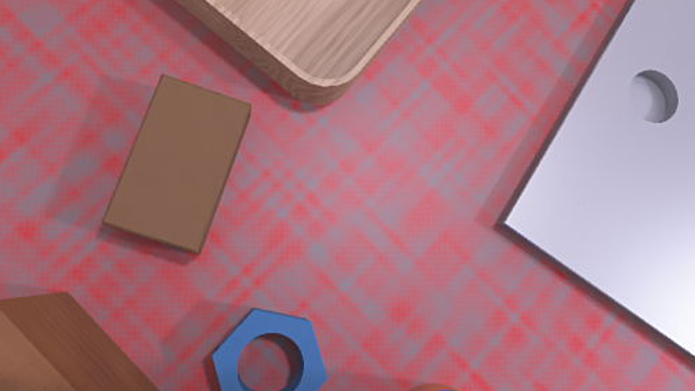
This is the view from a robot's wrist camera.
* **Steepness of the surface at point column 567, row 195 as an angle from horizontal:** 0°
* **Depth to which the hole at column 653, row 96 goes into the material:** 0.7 cm
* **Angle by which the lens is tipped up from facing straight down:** 11°
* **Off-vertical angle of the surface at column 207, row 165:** 90°
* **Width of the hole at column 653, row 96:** 2.2 cm
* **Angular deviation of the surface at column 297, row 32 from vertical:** 90°
